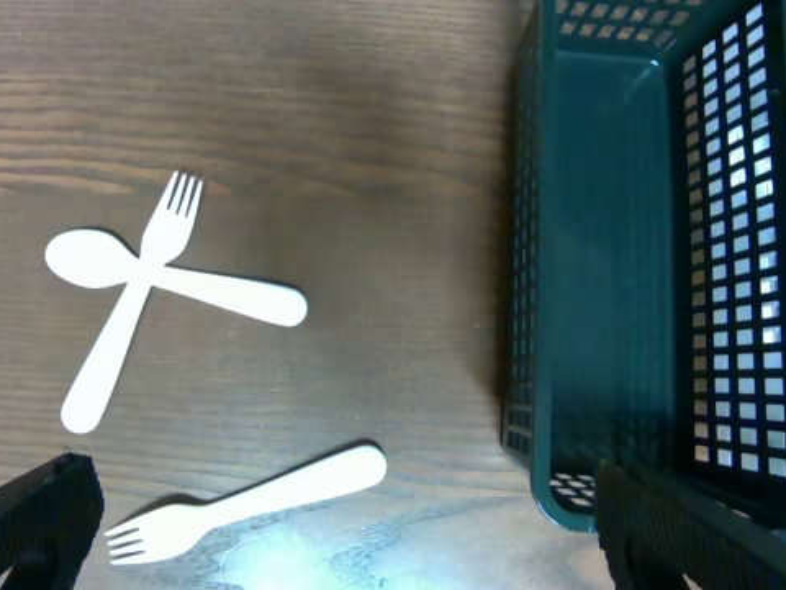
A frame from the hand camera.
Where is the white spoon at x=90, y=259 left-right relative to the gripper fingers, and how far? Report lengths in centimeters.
left by 14.9

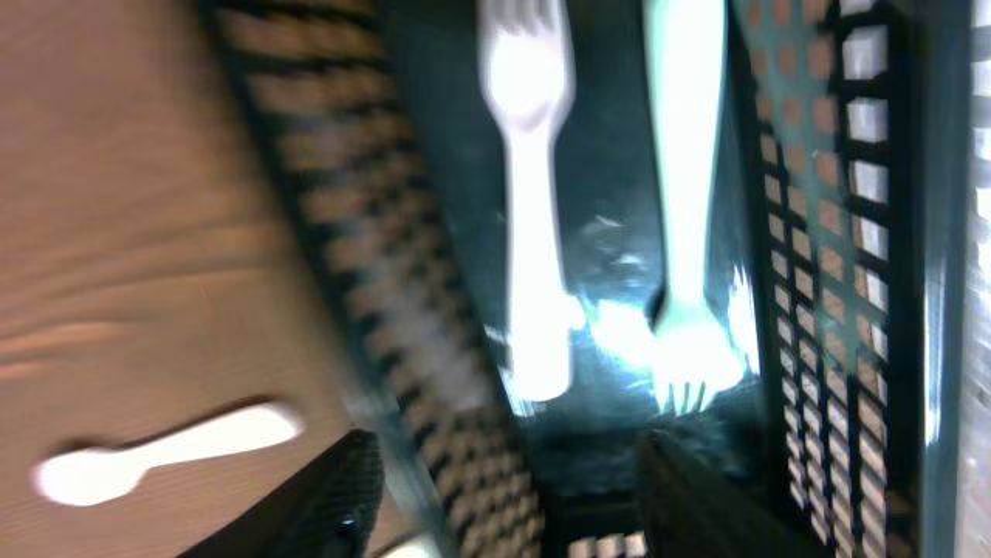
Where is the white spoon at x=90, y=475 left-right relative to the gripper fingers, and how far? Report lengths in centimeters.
left by 23.4

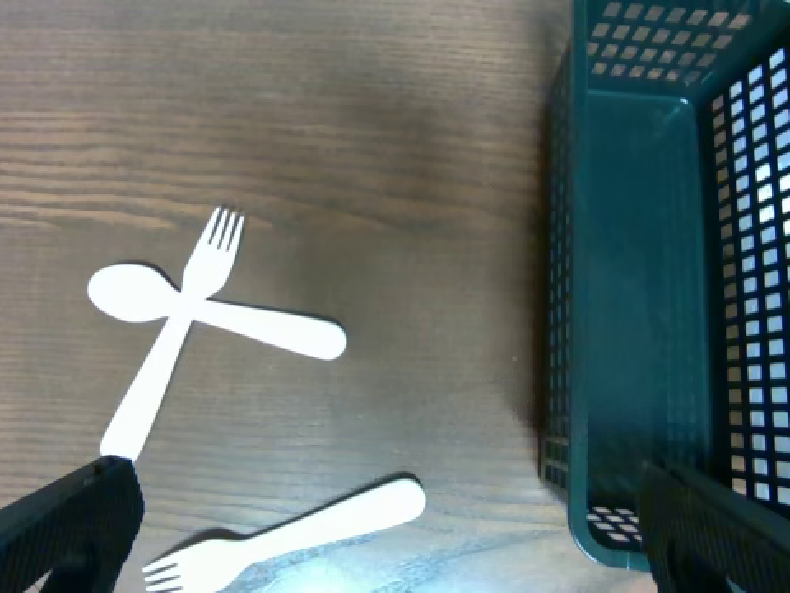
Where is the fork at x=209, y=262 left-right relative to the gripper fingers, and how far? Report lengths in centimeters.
left by 10.5

